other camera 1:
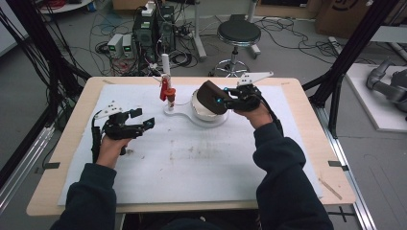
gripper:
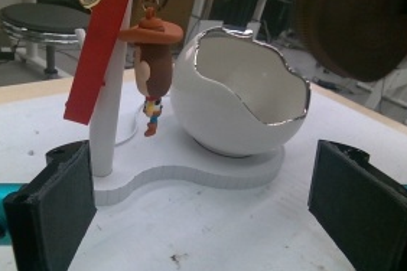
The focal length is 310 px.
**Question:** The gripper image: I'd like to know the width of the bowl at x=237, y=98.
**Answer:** 124 mm

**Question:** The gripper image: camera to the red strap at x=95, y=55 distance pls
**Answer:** 180 mm

